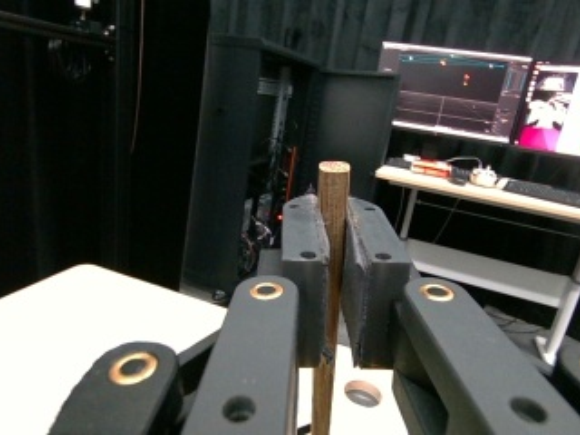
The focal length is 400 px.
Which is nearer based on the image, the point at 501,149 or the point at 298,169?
the point at 501,149

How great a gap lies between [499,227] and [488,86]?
67.6 centimetres

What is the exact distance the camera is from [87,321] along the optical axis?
0.579 meters

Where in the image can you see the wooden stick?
[332, 236]

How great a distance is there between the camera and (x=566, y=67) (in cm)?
147.1

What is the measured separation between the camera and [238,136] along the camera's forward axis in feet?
5.224

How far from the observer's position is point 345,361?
1.841 feet

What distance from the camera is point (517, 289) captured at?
5.713 feet

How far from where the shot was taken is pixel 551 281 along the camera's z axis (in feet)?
5.522

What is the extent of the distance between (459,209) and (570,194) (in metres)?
0.539

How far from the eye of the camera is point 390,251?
81mm

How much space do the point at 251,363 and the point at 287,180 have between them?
2098 millimetres

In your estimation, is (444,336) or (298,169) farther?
(298,169)

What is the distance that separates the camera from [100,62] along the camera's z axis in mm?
1365

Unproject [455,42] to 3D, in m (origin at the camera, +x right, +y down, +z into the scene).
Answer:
(0.765, -0.807, 1.797)

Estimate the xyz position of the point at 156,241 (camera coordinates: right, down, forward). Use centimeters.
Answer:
(-55.2, 10.2, 164.3)

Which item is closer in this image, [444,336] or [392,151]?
[444,336]

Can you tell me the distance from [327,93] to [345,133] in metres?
0.257
